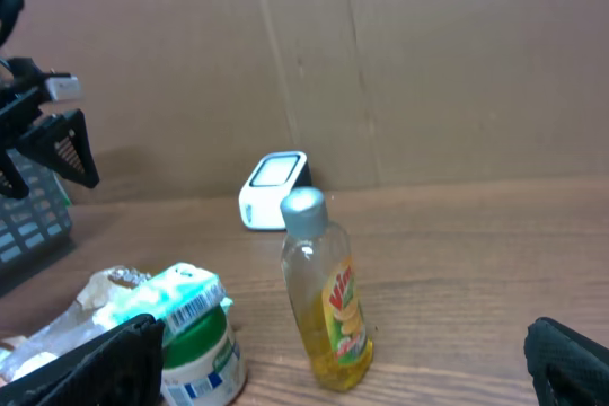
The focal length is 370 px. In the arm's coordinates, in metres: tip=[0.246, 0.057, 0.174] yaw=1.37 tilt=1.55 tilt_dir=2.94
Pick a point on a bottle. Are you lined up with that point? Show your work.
Bottle: at (317, 268)
Where the gripper would land if it went straight down: below the picture
Error right in the picture ≈ -0.039 m
Error up in the picture ≈ 0.136 m
Picture right, in the arm's axes = (cos(yaw), sin(yaw)) = (cos(1.37), sin(1.37)) = (0.199, 0.980)
Picture up, in the arm's axes = (-sin(yaw), cos(yaw)) = (-0.980, 0.199)
Move = error right · picture right + error up · picture up = -0.039 · (0.199, 0.980) + 0.136 · (-0.980, 0.199) = (-0.141, -0.011) m
Goal = tip + move = (0.246, 0.057) + (-0.141, -0.011) = (0.105, 0.046) m
Length of the move = √((-0.141)² + (-0.011)²) = 0.141 m
Lined up (within 0.02 m)? 0.141 ≥ 0.02, so no
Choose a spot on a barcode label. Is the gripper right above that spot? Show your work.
Barcode label: at (184, 316)
Where the gripper would land if it went straight down: below the picture
Error right in the picture ≈ -0.142 m
Error up in the picture ≈ 0.129 m
Picture right, in the arm's axes = (cos(yaw), sin(yaw)) = (cos(1.37), sin(1.37)) = (0.199, 0.980)
Picture up, in the arm's axes = (-sin(yaw), cos(yaw)) = (-0.980, 0.199)
Move = error right · picture right + error up · picture up = -0.142 · (0.199, 0.980) + 0.129 · (-0.980, 0.199) = (-0.155, -0.113) m
Goal = tip + move = (0.246, 0.057) + (-0.155, -0.113) = (0.091, -0.056) m
Length of the move = √((-0.155)² + (-0.113)²) = 0.192 m
Lined up (within 0.02 m)? 0.192 ≥ 0.02, so no
